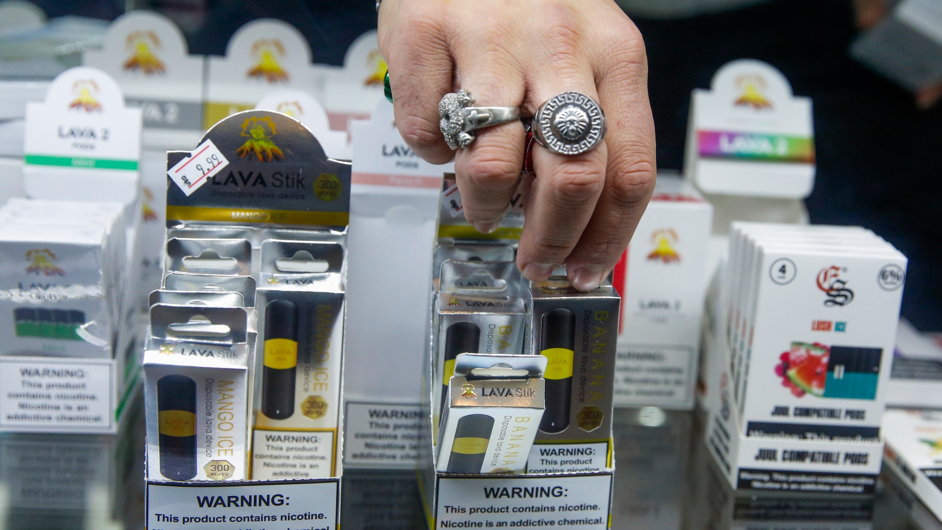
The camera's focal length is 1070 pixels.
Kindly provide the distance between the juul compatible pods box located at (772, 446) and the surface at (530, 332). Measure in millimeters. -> around 127 mm
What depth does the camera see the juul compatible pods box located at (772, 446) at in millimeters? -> around 424 mm
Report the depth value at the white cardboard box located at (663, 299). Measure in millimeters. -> around 489 mm
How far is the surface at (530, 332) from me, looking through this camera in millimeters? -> around 364 mm
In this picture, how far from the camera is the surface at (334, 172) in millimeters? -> around 389 mm
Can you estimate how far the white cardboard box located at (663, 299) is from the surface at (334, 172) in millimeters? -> around 177 mm
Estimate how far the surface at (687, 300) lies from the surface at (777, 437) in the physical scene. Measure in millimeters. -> around 86 mm
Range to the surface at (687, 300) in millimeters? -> around 490 mm
